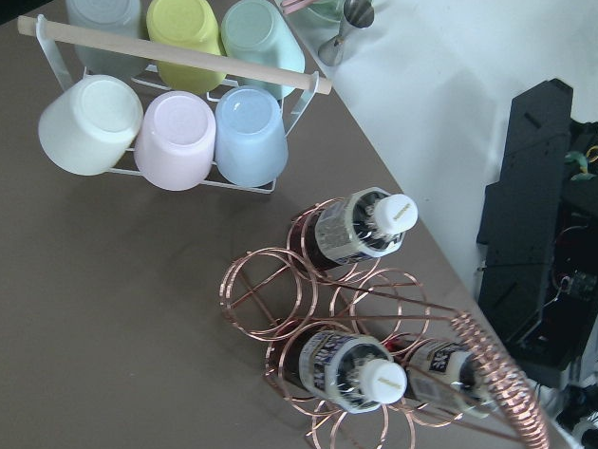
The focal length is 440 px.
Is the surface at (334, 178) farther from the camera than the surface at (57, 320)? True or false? True.
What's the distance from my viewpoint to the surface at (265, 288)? Roughly 528 millimeters.
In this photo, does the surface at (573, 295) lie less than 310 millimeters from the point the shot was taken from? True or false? False.
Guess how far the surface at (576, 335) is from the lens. Roughly 598 millimeters.
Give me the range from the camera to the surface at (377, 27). Roughly 730 millimeters.
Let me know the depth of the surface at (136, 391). Roughly 475 millimeters.
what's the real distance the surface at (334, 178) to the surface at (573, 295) Roughly 428 millimeters.
